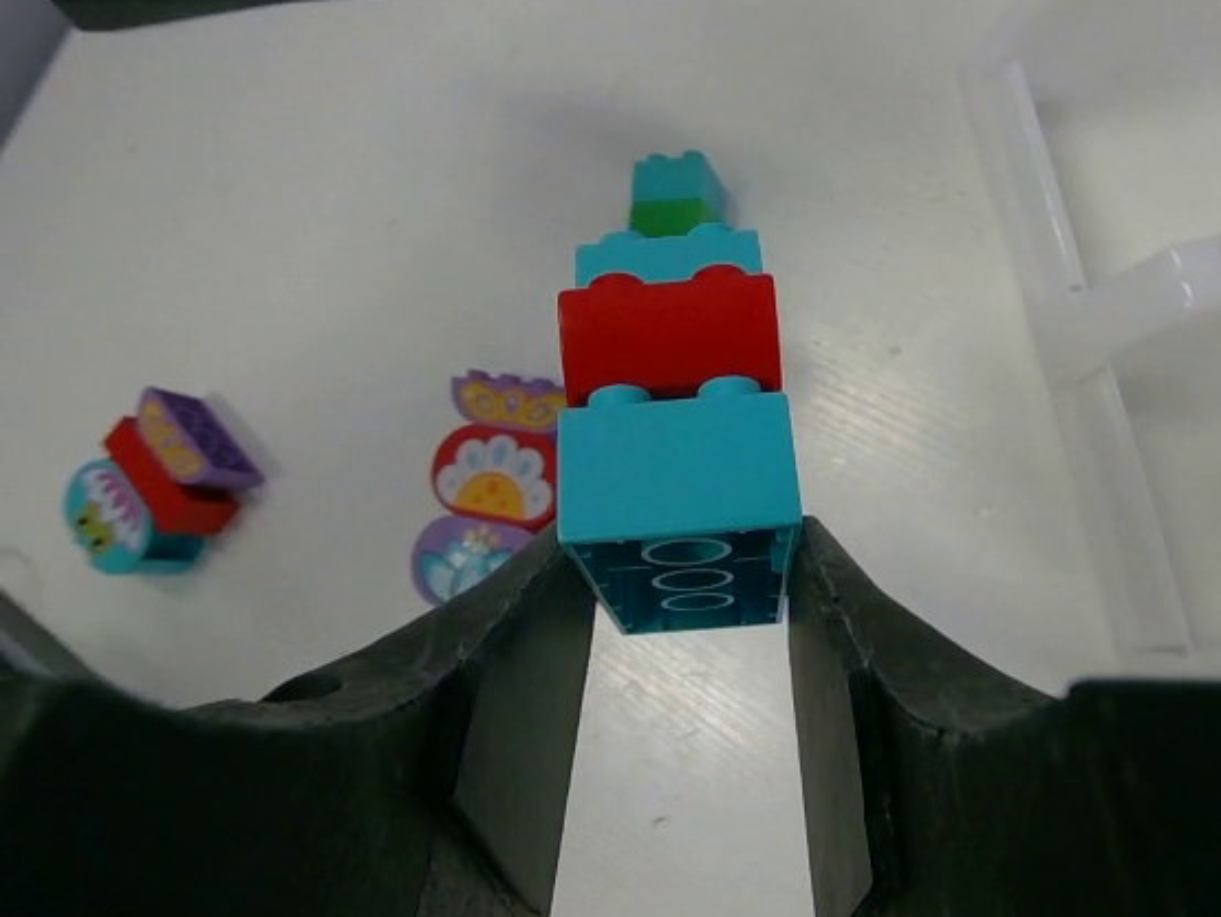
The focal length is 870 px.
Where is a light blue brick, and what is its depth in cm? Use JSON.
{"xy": [673, 259], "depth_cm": 14.5}
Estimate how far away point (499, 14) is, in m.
0.45
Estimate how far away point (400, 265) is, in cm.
43.3
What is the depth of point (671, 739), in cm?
35.0
